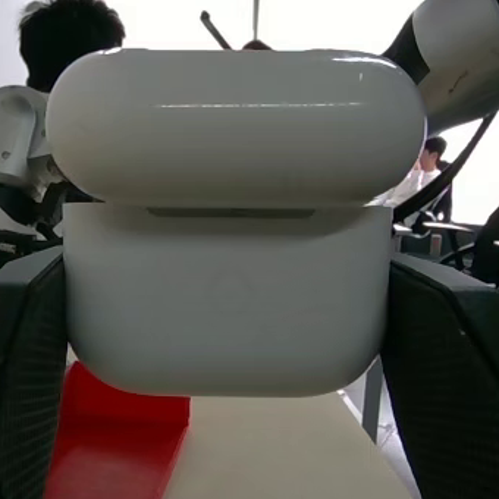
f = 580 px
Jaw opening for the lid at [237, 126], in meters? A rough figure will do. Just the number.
0.02
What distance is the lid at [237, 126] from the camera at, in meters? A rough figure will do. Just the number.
0.07
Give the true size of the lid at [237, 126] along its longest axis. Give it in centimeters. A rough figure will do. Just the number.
5
